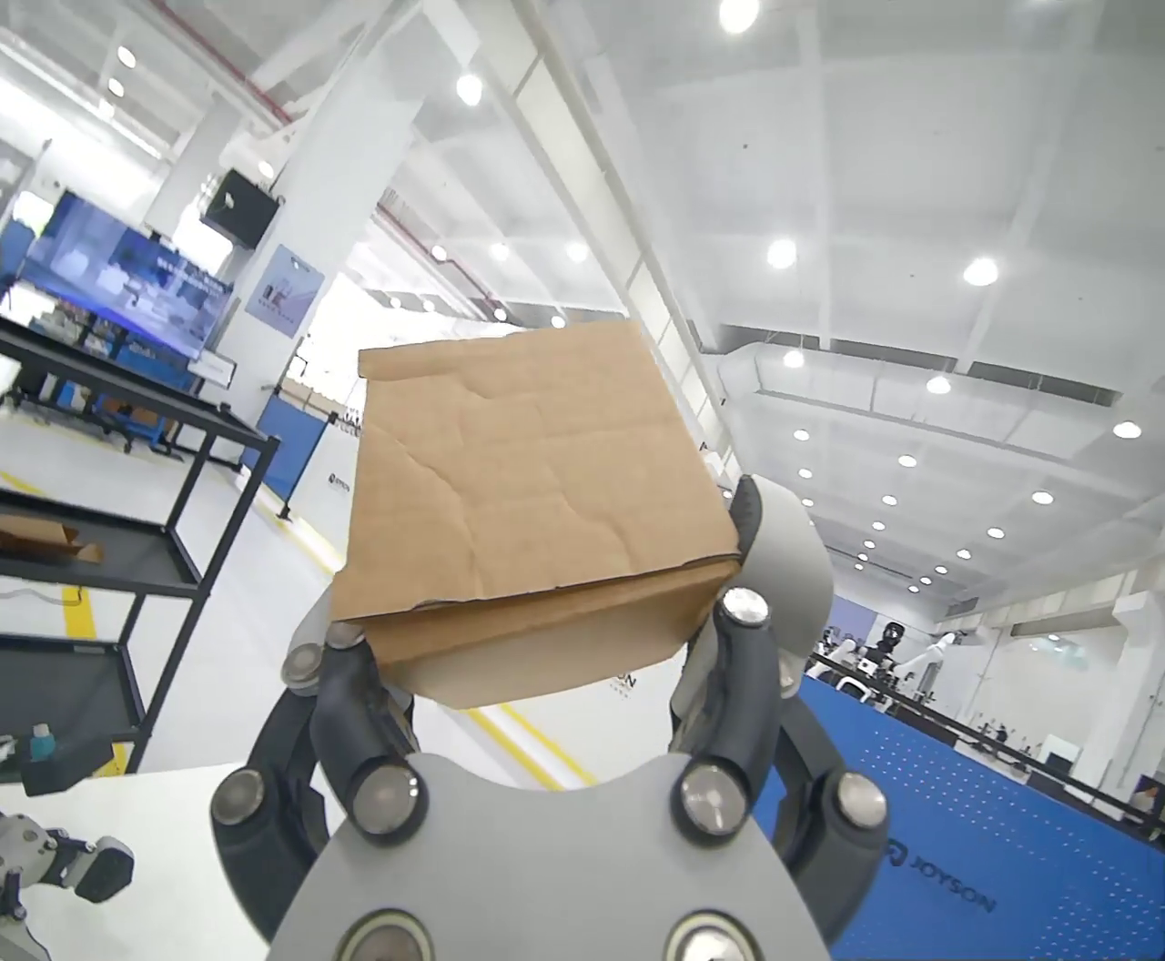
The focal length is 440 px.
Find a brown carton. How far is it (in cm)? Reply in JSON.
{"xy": [543, 531], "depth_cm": 9.3}
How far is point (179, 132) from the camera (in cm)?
351.7
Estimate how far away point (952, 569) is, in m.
5.752
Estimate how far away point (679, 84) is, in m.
2.447
